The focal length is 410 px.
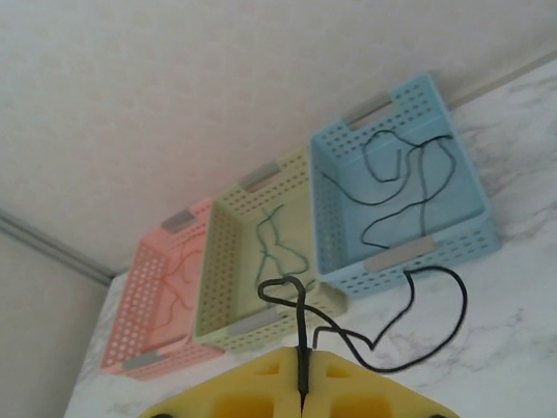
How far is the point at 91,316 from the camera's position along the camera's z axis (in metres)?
1.009

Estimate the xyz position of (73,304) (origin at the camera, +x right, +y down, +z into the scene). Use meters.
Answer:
(-0.483, 0.225, 0.983)

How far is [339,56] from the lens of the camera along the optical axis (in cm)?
60.6

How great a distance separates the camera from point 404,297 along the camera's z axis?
0.495 metres

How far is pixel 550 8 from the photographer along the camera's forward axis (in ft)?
1.787

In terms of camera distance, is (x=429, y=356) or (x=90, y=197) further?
(x=90, y=197)

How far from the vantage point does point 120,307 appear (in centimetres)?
74.8

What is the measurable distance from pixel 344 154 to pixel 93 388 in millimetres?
652

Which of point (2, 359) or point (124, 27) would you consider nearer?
point (124, 27)

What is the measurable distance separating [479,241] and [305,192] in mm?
343

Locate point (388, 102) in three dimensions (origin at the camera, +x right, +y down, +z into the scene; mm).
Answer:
(169, -164, 623)

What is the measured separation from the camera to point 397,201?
1.906ft

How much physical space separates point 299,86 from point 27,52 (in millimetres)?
400

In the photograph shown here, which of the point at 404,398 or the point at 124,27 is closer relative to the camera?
the point at 404,398

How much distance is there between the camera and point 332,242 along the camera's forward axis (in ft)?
1.840

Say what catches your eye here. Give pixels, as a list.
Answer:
- black wire (300,330)

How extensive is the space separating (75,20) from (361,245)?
503 millimetres

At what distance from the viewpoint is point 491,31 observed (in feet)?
1.874
